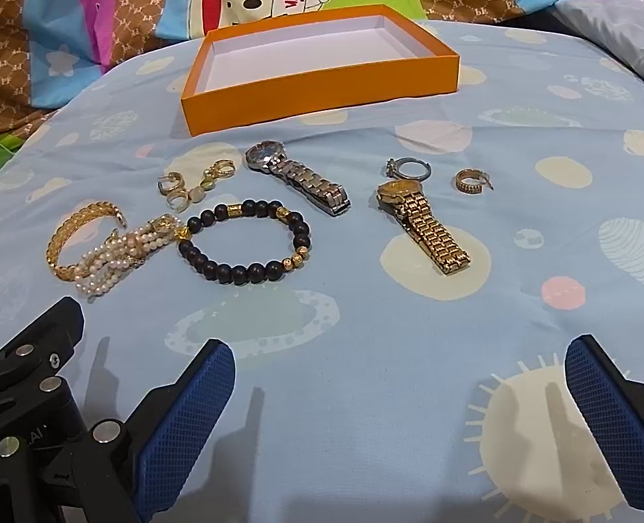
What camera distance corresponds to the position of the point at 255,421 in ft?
0.459

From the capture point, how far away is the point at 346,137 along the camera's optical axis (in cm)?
25.0

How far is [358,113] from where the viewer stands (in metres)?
0.275

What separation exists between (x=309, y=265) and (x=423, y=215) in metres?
0.059

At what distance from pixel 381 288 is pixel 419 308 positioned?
0.019 m

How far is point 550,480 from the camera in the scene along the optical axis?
106 mm

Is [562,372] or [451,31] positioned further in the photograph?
[451,31]

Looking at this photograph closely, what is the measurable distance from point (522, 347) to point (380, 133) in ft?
0.527

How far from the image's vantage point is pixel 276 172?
236 millimetres

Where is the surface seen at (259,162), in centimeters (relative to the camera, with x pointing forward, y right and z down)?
(24.4, -3.9, -5.9)

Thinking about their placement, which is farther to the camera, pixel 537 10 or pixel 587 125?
pixel 537 10

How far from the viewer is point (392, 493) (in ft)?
0.379

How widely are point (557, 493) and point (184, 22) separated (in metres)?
0.686

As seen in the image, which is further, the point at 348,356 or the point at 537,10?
the point at 537,10

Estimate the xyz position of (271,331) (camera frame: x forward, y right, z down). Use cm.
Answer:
(16.5, -2.1, 2.8)

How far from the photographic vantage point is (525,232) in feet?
0.587

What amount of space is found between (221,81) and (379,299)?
289mm

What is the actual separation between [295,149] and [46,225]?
0.618 feet

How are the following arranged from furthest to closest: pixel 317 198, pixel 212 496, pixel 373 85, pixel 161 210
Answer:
pixel 373 85, pixel 161 210, pixel 317 198, pixel 212 496

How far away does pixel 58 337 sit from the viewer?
12.5cm

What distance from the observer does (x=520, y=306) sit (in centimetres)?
15.2

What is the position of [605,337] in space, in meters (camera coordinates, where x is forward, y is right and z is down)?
(0.134, 0.111, 0.033)

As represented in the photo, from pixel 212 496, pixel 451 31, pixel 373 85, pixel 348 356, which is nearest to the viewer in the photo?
pixel 212 496
